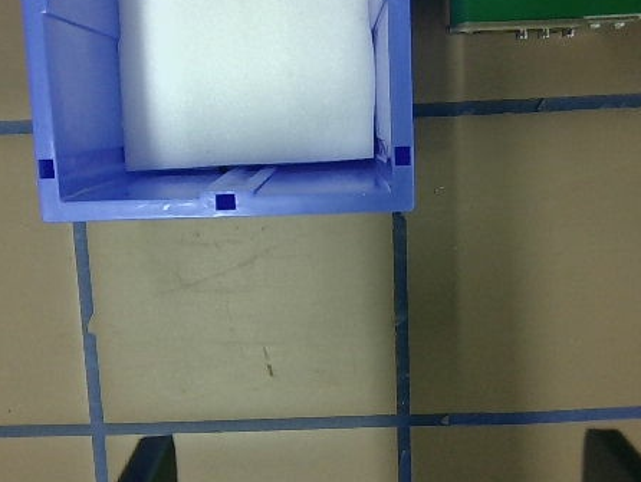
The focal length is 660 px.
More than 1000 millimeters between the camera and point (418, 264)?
No.

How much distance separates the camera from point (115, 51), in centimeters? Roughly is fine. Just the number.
44

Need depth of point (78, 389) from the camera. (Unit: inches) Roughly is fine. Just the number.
21

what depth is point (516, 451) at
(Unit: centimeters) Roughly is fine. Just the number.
53

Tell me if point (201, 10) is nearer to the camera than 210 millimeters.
No.

